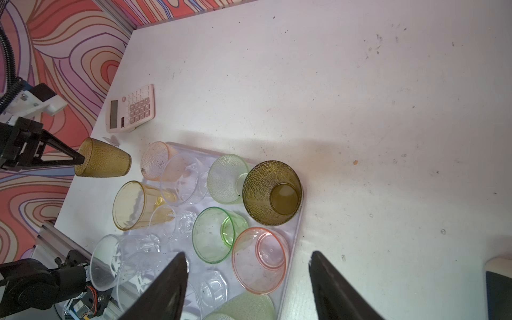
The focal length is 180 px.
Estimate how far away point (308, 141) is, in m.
0.324
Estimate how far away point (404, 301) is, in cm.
22.6
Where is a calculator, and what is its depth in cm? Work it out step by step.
Pixel: (130, 111)
Edges: (105, 122), (154, 100)
Span in pixels = sqrt((154 - 105)^2 + (122 - 100)^2) = 54 px
Actual span: about 15.5 cm
Depth = focal length * actual span / span in pixels = 180 * 15.5 / 54 = 51.7 cm
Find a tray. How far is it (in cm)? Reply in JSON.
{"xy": [288, 229], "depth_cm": 29.5}
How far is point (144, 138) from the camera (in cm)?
50.1
